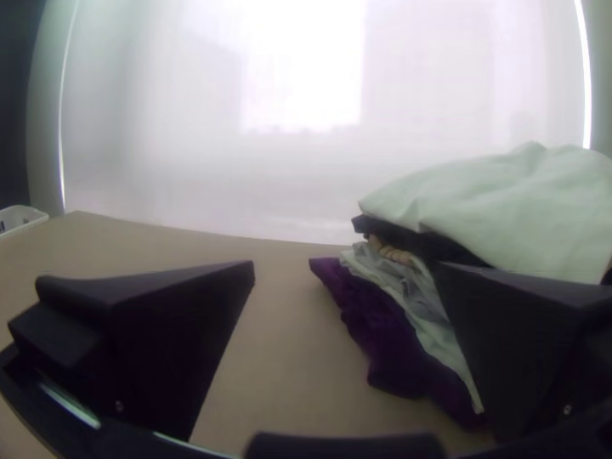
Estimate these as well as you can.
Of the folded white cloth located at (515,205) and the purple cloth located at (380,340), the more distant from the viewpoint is the purple cloth.
